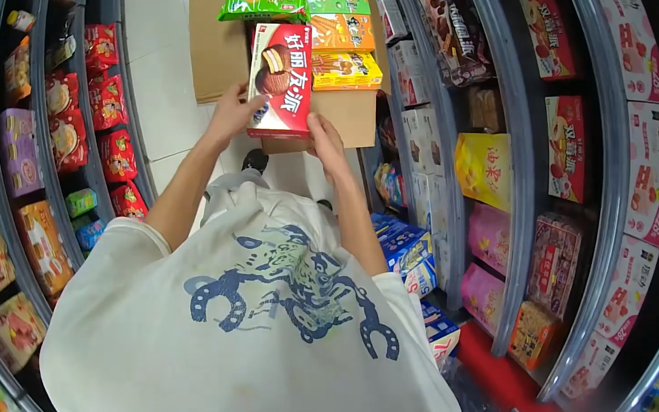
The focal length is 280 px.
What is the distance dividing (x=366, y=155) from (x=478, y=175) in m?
0.723

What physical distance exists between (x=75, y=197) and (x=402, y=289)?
3.463 feet

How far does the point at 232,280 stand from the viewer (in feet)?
0.818

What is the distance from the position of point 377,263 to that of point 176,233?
0.318 metres

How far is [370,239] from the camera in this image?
44.9 cm

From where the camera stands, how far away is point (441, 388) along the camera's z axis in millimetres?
224

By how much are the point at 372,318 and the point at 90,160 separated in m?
1.139

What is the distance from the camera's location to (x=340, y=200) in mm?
460

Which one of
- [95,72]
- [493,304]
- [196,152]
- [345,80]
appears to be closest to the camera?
[196,152]

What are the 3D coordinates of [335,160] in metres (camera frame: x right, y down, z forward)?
(0.010, -0.076, 0.454)

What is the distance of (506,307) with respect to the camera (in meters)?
0.603

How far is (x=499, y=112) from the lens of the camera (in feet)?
2.076

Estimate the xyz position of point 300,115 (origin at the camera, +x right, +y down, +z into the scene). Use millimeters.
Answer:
(-50, -161, 476)

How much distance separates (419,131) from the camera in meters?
0.918

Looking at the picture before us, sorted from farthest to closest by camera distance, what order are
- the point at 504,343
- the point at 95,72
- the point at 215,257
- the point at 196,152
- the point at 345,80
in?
the point at 95,72 > the point at 504,343 > the point at 345,80 > the point at 196,152 > the point at 215,257

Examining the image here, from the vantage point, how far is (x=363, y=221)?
45.2 cm

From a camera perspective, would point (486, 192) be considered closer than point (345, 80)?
No

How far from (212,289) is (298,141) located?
43.5 cm

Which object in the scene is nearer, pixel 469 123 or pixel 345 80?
pixel 345 80

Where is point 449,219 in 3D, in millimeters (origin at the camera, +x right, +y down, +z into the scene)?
(398, 44, 849)

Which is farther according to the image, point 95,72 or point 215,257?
point 95,72

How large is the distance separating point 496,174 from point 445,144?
0.196 meters

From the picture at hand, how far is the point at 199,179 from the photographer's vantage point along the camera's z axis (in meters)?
0.385
